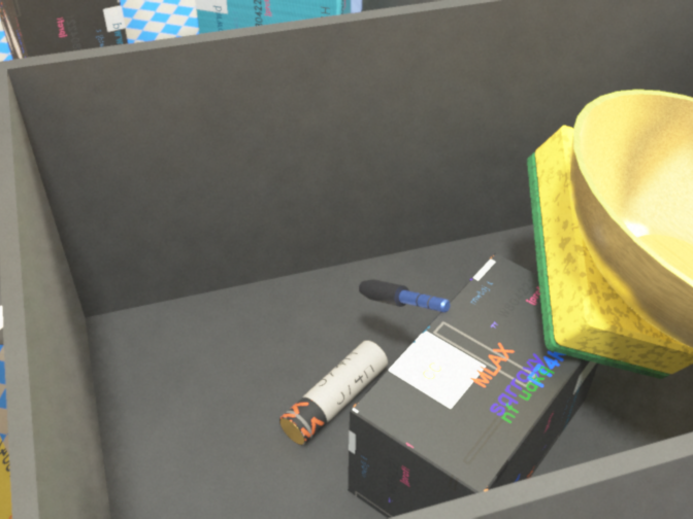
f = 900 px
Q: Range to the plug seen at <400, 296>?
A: approximately 17.5 inches
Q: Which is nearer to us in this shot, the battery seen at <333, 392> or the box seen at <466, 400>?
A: the box
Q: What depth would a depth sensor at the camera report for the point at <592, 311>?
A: approximately 14.8 inches
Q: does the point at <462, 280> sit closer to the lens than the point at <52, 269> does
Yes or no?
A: no
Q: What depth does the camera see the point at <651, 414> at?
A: approximately 18.6 inches
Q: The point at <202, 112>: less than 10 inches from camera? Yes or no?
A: no
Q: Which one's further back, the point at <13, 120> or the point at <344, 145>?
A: the point at <344, 145>
